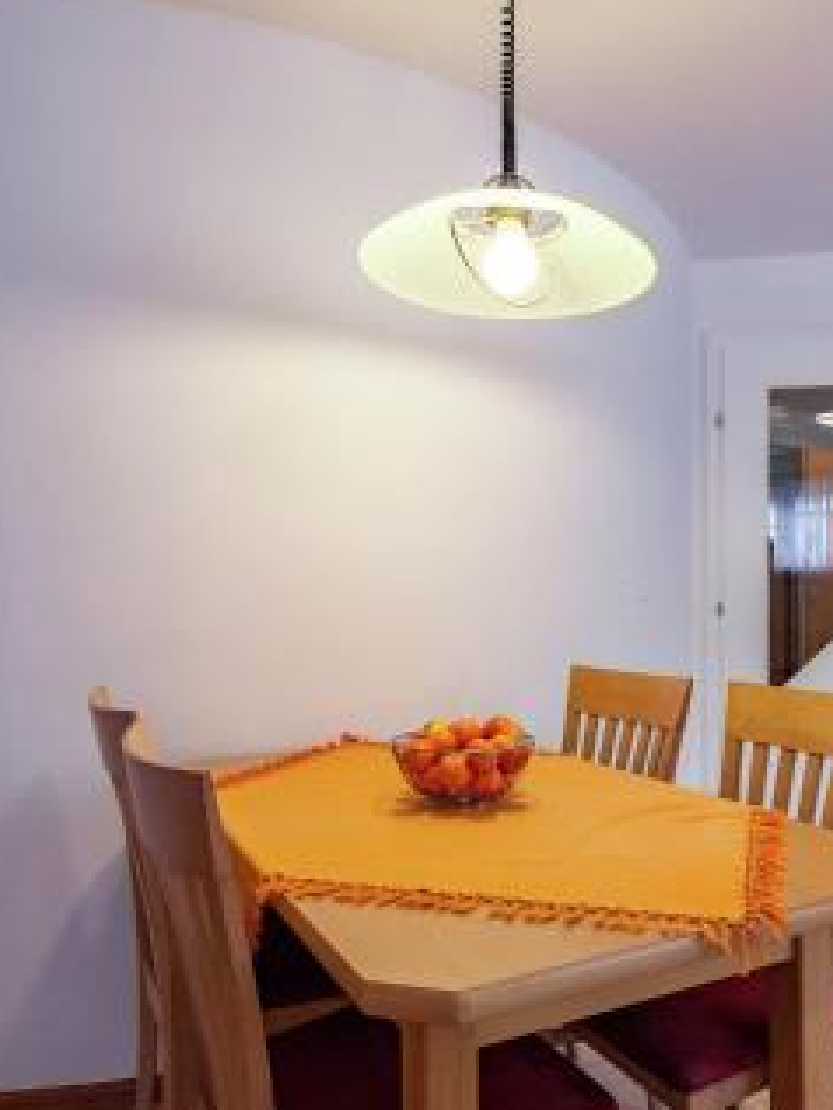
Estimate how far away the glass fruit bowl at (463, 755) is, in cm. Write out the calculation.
Opposite edges: (394, 761), (534, 753)
Real size ~ 23.3 cm
Apparent size = sqrt((534 - 394)**2 + (761 - 753)**2) = 140 px
Focal length ~ 960 px
Distance = focal length * real size / apparent size = 960 * 23.3 / 140 = 159.8 cm
